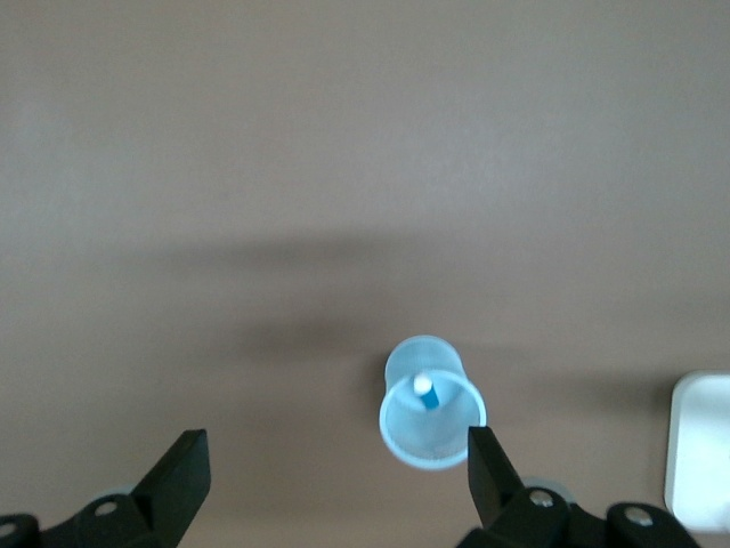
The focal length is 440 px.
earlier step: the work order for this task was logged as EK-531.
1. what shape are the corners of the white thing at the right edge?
they're rounded.
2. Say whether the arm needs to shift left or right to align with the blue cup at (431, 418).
Looks like right.
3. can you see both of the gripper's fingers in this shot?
yes, both are visible
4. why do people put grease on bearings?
it cuts down friction and wear so the parts turn smoothly.
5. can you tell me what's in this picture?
a black gripper is over a plain greyish-beige surface, with a light blue cup holding a small blue and white item and part of a white object off to the right.
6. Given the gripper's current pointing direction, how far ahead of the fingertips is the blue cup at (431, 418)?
274 mm along the approach axis.
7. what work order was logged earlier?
EK-531
